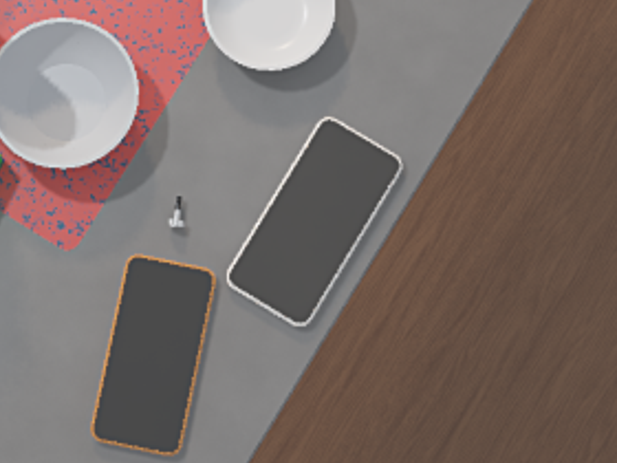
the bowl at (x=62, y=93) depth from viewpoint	1.21 m
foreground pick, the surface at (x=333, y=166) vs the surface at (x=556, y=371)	the surface at (x=333, y=166)
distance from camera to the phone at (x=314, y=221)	1.21 m
